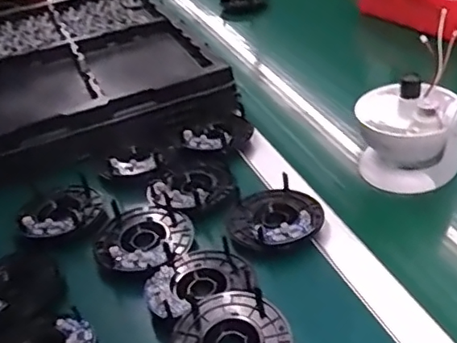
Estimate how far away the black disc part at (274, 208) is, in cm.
60.8
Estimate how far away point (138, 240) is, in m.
0.593
